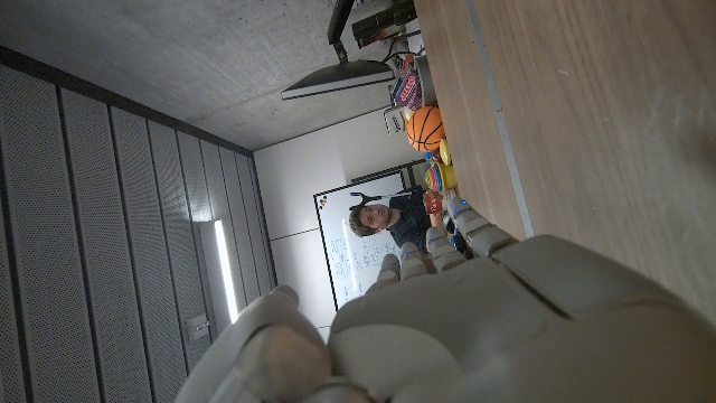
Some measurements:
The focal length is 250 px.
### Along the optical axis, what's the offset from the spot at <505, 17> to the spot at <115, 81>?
Approx. 4 feet.

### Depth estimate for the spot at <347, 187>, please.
Approx. 7 feet.

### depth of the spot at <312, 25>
Approx. 4 feet.

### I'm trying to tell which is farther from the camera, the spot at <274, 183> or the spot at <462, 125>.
The spot at <274, 183>.

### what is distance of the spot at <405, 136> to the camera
Approx. 8 feet.

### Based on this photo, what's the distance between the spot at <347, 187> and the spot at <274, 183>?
Approx. 3 feet.

